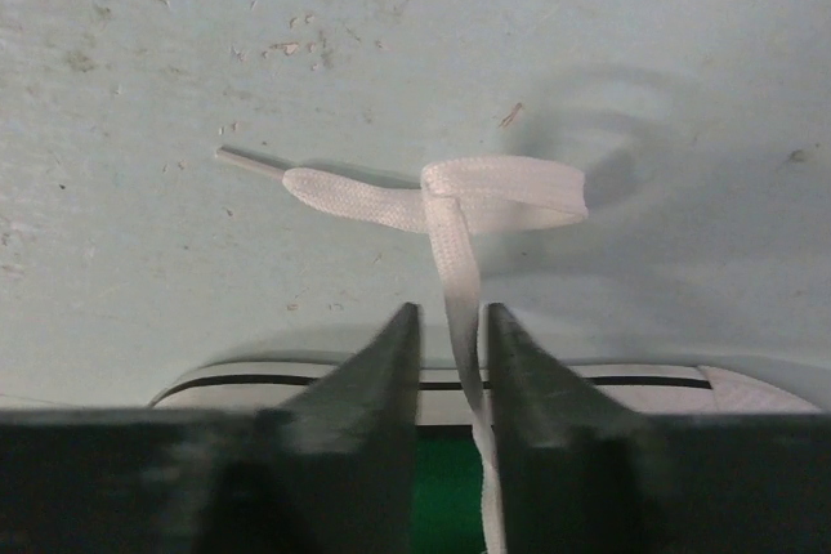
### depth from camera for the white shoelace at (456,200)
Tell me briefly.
Roughly 0.130 m from the viewpoint.

